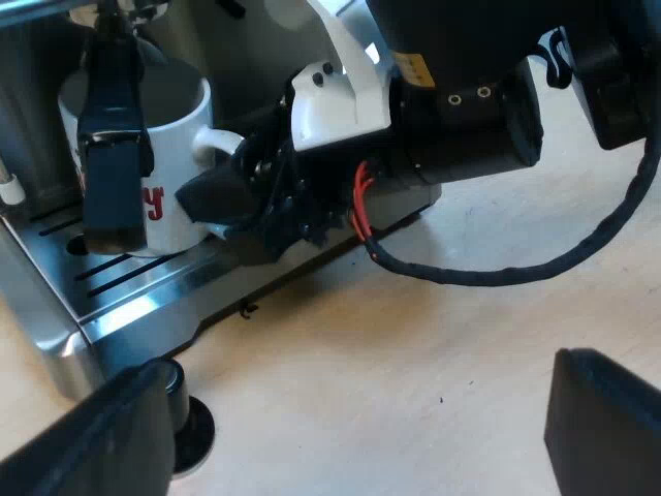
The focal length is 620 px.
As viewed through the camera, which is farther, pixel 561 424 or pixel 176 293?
pixel 176 293

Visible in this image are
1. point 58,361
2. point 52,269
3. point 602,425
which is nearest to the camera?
point 602,425

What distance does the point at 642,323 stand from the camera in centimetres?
46.5

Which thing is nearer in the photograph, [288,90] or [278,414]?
[288,90]

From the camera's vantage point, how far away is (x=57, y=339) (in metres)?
0.344

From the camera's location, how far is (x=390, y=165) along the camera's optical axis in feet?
0.944

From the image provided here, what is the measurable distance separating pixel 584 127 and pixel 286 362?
41.4 centimetres

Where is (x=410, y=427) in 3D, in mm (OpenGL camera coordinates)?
(44, -101, -387)

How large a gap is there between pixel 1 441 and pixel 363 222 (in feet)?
0.798

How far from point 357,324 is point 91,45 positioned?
242 mm

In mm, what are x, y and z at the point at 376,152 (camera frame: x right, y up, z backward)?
(17, 51, -284)

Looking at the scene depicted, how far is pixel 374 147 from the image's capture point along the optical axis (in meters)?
0.282

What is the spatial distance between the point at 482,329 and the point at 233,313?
176mm

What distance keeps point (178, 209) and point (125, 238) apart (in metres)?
0.149

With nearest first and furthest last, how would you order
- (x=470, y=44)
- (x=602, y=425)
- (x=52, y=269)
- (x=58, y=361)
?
(x=602, y=425) < (x=470, y=44) < (x=58, y=361) < (x=52, y=269)

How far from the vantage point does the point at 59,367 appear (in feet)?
1.136

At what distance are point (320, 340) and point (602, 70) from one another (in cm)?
25.3

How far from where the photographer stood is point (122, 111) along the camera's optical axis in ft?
0.824

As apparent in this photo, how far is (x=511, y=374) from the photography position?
42.1 centimetres

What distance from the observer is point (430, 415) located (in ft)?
1.292

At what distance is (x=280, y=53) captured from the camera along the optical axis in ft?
1.567

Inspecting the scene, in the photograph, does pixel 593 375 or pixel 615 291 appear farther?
pixel 615 291

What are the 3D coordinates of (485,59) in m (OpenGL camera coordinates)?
(0.053, 0.074, -0.228)
